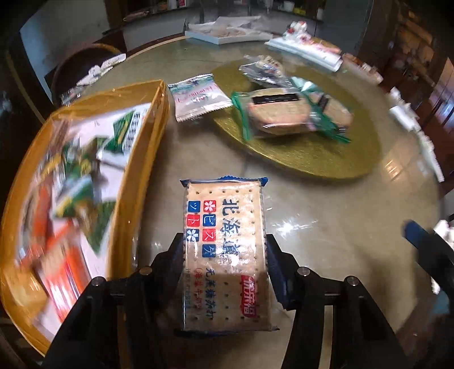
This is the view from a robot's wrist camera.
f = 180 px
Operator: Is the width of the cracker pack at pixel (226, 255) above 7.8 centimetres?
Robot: no
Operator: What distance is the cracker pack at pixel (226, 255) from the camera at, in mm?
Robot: 96 millimetres
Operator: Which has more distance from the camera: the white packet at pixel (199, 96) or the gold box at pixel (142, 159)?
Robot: the white packet
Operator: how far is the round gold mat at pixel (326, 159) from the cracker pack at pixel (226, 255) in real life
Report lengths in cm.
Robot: 15.6 centimetres
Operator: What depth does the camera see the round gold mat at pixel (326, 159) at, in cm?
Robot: 17.2 centimetres
